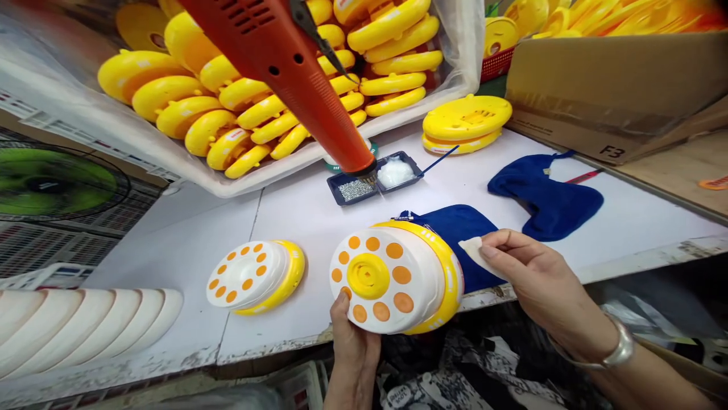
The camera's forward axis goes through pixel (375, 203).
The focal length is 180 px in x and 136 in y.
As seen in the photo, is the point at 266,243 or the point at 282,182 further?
the point at 282,182

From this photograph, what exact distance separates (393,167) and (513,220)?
288 mm

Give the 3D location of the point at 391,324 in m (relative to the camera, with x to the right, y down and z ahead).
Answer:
(0.016, 0.165, 0.184)

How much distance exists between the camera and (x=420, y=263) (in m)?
0.186

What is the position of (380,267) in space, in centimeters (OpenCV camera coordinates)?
(0.6, 9.9, 21.2)

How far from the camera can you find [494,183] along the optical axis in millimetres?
340

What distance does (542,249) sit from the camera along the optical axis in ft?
0.554

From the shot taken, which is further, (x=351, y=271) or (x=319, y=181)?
(x=319, y=181)

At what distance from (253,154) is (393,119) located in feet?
1.378

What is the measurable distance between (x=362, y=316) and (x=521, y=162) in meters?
0.458

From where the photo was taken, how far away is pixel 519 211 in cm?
32.1

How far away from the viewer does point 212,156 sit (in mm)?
479

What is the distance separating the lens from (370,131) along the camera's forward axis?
0.490 m

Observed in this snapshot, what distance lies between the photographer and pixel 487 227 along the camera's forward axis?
1.053ft

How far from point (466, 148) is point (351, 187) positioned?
0.309 m

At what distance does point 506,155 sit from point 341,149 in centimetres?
42.7

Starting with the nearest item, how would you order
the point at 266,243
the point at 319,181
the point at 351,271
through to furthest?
the point at 351,271 → the point at 266,243 → the point at 319,181

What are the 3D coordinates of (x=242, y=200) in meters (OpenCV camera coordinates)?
(-0.524, -0.017, 0.704)

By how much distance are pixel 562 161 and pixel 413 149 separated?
1.155 feet

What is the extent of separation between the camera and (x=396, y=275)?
0.642 ft

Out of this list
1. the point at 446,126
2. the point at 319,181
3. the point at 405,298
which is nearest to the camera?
the point at 405,298

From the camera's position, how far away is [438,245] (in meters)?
0.220

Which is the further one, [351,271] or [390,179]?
[390,179]
